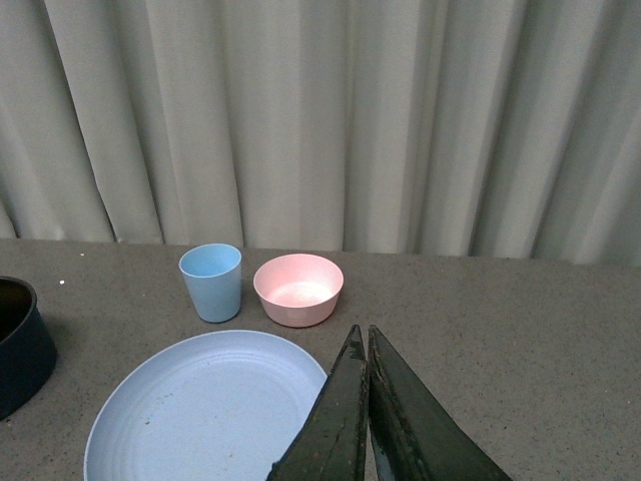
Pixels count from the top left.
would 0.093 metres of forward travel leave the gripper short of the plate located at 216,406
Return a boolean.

true

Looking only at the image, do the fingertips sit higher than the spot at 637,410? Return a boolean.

true

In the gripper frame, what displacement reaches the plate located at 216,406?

0.115 metres to the left; 0.276 metres down; 0.193 metres forward

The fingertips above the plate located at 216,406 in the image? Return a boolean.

true

